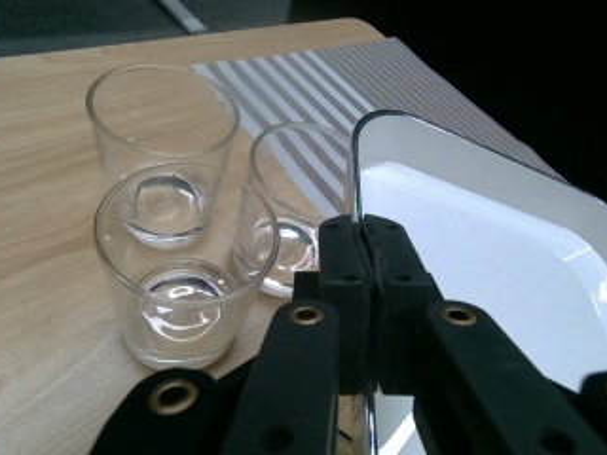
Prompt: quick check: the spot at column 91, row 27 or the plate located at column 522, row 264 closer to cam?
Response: the plate located at column 522, row 264

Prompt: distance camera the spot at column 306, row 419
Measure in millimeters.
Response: approximately 50 mm

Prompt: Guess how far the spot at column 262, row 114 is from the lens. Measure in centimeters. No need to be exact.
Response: approximately 37 cm

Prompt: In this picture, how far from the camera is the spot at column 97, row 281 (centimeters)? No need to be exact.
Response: approximately 23 cm

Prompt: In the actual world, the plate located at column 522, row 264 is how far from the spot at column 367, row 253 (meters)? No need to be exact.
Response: approximately 0.14 m

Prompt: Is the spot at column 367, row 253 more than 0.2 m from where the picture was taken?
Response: no

